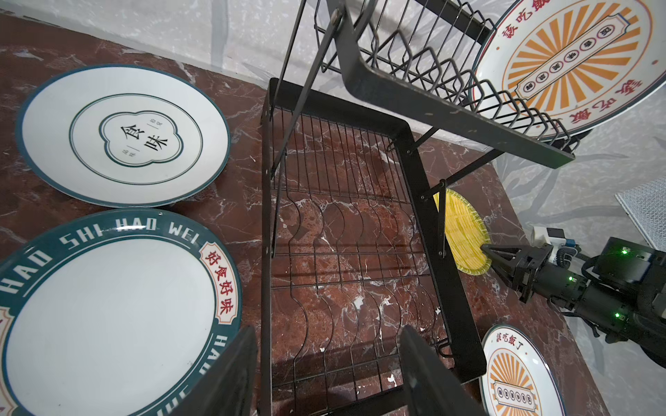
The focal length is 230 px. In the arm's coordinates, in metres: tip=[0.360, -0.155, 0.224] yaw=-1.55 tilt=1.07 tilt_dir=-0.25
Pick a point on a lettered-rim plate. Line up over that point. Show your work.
Lettered-rim plate: at (108, 317)
Going straight down, the gripper lands at: (247, 350)
Error right in the picture: about -0.131 m
Error up in the picture: about 0.024 m
Picture right, in the arm's axes = (cos(yaw), sin(yaw)) = (cos(-1.55), sin(-1.55)) = (0.021, -1.000)
Picture up, in the arm's axes = (-sin(yaw), cos(yaw)) = (1.000, 0.021)
Move = error right * picture right + error up * picture up = -0.131 * (0.021, -1.000) + 0.024 * (1.000, 0.021) = (0.021, 0.132) m
Goal = tip + move = (0.360, -0.155) + (0.021, 0.132) = (0.381, -0.023) m
Distance to move = sqrt(0.021^2 + 0.132^2) = 0.134 m
Lined up to begin with (within 0.02 m)? 0.134 >= 0.02, so no
